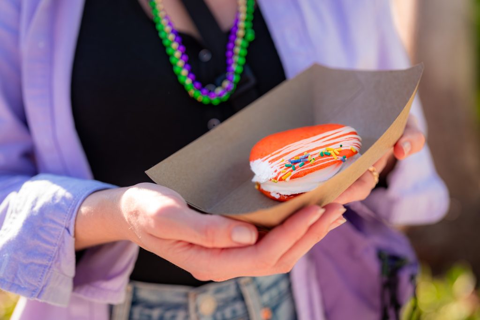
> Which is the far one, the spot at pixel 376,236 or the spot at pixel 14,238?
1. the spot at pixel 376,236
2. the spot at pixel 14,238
1
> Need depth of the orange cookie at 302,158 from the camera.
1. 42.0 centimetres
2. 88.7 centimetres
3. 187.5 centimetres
1
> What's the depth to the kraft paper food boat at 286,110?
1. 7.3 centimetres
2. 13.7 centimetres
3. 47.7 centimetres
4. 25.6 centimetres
3
